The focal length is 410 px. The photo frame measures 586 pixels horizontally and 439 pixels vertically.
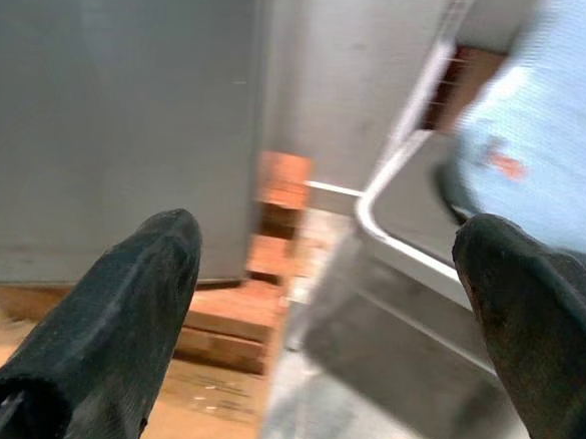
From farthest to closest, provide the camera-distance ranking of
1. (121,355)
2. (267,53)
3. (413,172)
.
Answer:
(413,172), (267,53), (121,355)

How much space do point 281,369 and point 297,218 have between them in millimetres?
312

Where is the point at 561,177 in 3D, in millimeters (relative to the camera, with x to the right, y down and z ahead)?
(341, -53, 504)

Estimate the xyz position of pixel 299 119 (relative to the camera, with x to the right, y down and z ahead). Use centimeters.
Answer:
(1.3, -24.3, 96.9)

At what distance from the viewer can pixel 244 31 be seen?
39.0 centimetres

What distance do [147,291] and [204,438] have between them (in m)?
0.772

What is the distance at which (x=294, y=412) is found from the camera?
0.777m

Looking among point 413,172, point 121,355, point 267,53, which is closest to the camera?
point 121,355

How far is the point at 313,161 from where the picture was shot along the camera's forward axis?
1.049m

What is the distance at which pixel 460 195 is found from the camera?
553 millimetres

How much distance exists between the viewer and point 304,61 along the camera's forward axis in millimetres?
876

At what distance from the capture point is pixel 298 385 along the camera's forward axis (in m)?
0.811

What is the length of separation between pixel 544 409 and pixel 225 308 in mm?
662

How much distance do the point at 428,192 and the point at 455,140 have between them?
0.302ft

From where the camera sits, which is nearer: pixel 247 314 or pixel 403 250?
pixel 403 250

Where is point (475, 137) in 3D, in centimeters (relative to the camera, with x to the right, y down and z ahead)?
(24.7, -11.1, 54.0)

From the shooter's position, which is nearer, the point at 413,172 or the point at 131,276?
the point at 131,276

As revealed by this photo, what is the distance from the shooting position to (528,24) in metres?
0.539

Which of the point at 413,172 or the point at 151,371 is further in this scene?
the point at 413,172

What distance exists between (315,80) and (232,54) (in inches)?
20.66

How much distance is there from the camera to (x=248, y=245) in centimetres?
64.4

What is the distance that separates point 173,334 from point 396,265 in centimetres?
47.3

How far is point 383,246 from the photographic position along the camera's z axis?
53.5cm
